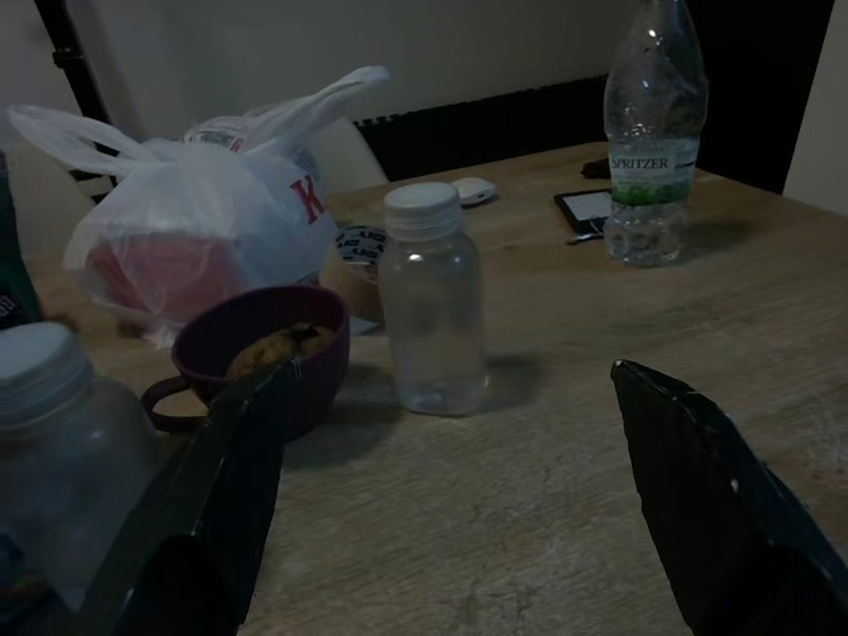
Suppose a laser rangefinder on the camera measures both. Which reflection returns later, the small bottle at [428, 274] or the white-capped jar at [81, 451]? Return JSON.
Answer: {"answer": "the small bottle"}
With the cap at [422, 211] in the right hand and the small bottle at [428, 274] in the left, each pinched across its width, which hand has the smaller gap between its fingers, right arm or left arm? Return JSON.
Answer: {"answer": "right arm"}
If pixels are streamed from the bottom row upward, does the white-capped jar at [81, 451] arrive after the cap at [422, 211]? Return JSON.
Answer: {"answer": "no"}
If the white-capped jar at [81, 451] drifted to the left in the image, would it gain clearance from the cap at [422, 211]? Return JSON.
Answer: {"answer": "yes"}
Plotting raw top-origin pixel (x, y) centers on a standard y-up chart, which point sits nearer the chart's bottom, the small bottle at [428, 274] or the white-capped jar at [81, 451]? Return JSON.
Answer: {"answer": "the small bottle"}
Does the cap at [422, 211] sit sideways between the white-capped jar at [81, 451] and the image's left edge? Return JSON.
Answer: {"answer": "no"}
